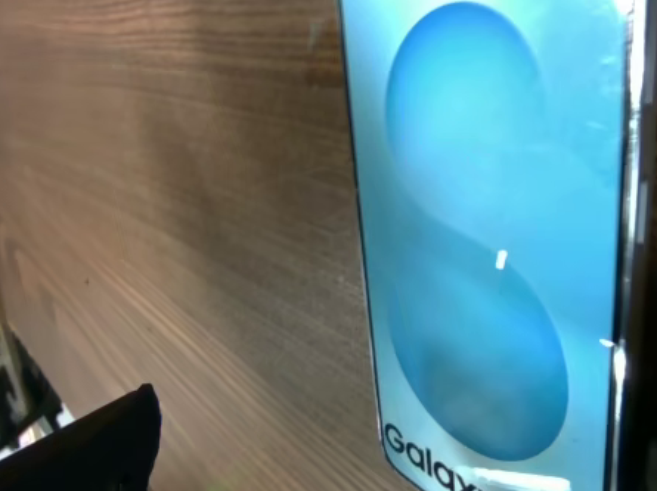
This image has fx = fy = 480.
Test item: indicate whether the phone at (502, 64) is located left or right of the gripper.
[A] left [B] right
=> B
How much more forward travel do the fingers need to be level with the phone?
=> 0.6 in
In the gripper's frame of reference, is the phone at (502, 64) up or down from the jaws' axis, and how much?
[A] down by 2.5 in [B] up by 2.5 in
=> B
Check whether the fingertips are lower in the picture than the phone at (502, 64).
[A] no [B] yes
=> B
